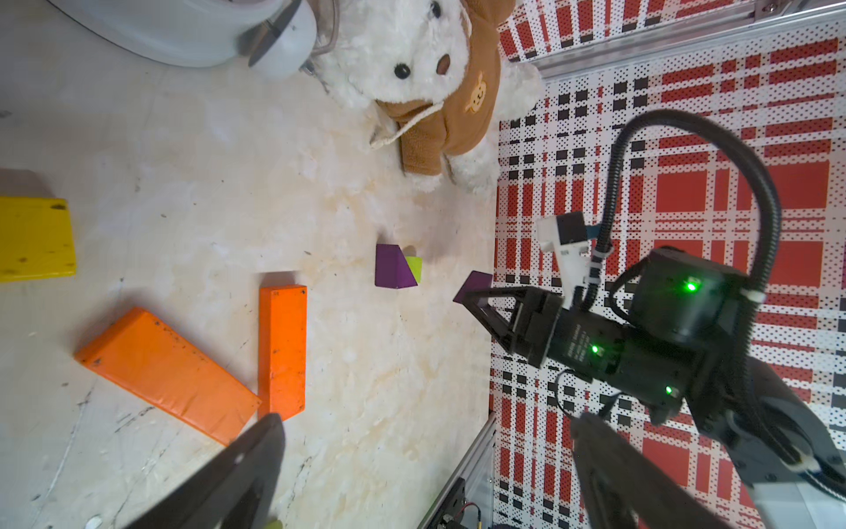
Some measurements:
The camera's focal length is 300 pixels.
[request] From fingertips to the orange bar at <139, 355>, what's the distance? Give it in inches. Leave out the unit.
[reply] 5.8
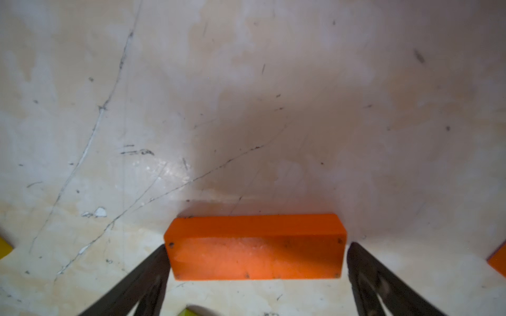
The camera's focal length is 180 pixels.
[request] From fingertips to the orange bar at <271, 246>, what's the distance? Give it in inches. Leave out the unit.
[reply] 0.6
